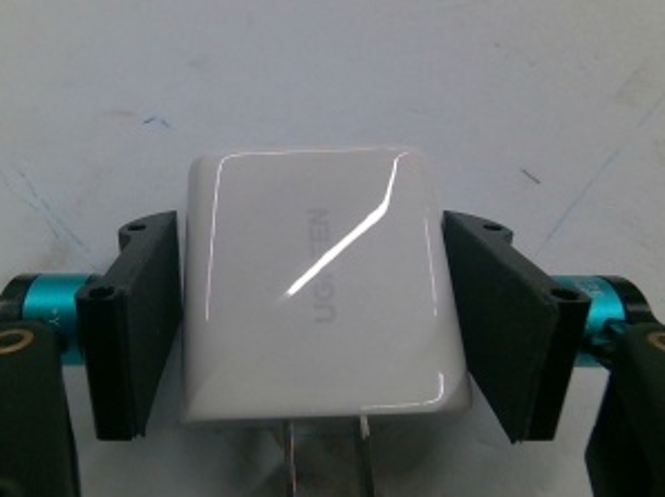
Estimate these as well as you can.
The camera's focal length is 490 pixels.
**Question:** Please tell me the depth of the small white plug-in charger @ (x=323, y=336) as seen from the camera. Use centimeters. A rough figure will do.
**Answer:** 8 cm

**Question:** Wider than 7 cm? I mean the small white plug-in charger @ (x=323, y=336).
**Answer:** no

